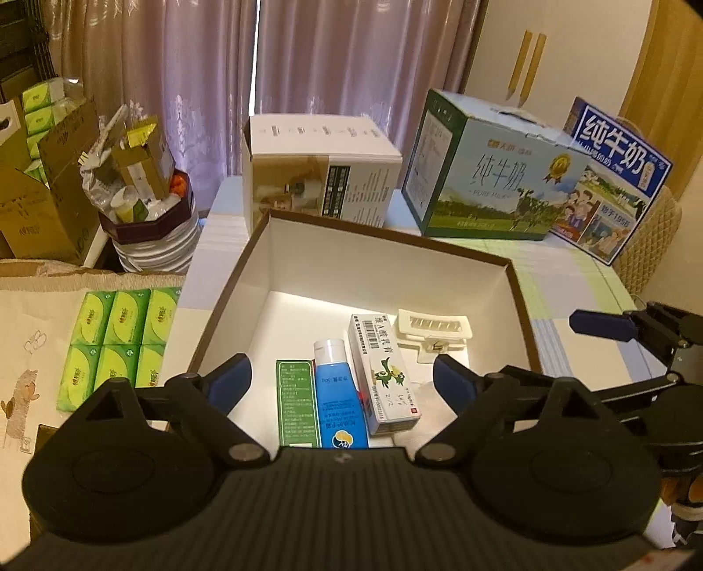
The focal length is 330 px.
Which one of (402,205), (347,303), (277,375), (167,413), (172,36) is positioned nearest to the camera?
(167,413)

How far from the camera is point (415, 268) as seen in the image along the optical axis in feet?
1.006

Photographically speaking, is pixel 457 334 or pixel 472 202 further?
pixel 472 202

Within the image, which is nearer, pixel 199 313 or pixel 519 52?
pixel 199 313

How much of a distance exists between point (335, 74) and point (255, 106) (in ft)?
1.088

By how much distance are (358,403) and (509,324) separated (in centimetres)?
14.9

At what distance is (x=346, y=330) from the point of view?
0.340m

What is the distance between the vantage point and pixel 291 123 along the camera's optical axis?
1.240 ft

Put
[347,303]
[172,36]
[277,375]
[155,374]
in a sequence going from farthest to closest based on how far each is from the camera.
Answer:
1. [172,36]
2. [155,374]
3. [347,303]
4. [277,375]

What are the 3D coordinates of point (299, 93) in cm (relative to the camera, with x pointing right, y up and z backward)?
(-17.2, 71.6, -111.7)

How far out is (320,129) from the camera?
1.228 feet

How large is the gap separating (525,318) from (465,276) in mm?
79

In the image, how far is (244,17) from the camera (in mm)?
823

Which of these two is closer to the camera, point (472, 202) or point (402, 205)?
point (472, 202)

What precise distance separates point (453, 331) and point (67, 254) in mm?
935

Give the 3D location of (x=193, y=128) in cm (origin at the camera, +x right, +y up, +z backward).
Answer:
(-62.3, 61.9, -115.5)

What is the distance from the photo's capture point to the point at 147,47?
0.845 meters

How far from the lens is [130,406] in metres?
0.068

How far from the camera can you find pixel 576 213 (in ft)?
1.644

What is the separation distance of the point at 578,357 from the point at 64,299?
101.8 cm

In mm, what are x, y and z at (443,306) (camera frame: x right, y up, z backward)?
(107, -31, -341)

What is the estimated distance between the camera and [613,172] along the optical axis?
1.362 feet

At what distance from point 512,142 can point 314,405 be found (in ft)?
1.269
